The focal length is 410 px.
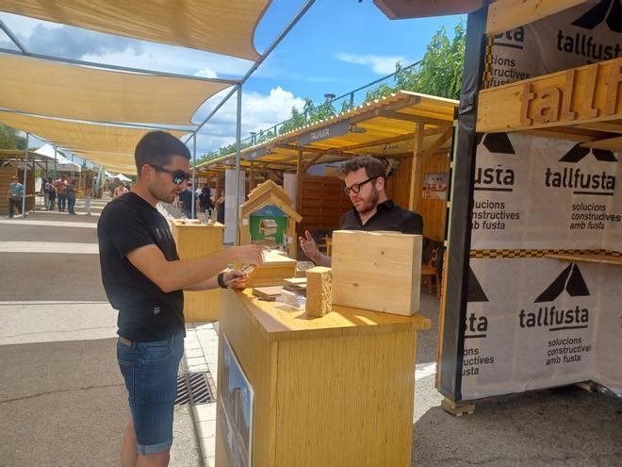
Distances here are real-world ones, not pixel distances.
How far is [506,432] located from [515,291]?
1.16m

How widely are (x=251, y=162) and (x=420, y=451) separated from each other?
13.3 m

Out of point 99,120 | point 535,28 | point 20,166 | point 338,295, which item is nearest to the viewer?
point 338,295

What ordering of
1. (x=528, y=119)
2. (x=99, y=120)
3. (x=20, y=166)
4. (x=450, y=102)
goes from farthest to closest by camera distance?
(x=20, y=166), (x=99, y=120), (x=450, y=102), (x=528, y=119)

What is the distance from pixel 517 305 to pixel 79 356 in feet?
14.5

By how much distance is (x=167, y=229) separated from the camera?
2.08 metres

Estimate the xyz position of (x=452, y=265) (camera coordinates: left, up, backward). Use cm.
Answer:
(-120, -27, -351)

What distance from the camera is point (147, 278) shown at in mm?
1865

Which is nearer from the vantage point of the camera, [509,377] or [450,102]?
[509,377]

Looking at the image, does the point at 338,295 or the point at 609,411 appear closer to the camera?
the point at 338,295

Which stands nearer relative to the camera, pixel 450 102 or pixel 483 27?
pixel 483 27

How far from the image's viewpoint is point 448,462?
2939 millimetres

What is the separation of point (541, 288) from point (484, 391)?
107 cm

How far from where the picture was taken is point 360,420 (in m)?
1.49

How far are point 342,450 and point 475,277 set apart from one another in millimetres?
2400

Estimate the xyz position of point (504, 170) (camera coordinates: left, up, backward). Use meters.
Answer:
(-1.62, 0.53, -3.46)

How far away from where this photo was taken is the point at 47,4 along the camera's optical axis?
3.51 metres

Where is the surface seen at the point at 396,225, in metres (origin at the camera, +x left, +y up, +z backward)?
(-0.56, 0.05, -2.72)

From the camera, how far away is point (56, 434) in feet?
9.77

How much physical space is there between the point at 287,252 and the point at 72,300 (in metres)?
5.49

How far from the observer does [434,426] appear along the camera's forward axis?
3.42 m

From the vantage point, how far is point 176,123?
8898 mm

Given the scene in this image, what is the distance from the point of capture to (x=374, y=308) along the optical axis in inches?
62.7
